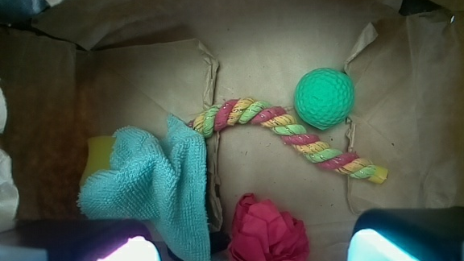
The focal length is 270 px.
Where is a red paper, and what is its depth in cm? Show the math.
Pixel: (270, 246)
Edges: (232, 232), (308, 246)
Apparent size = sqrt((308 - 232)^2 + (246 - 232)^2) = 77 px
Physical size ≈ 5.6 cm
Distance from the camera = focal length * physical size / apparent size = 270 * 5.6 / 77 = 19.6 cm
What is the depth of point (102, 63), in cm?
19.9
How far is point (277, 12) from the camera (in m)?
0.193
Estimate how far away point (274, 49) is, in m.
0.203
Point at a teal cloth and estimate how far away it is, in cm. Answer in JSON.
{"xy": [157, 181], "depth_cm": 14.6}
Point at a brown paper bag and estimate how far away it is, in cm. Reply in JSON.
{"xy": [274, 17], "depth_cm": 19.5}
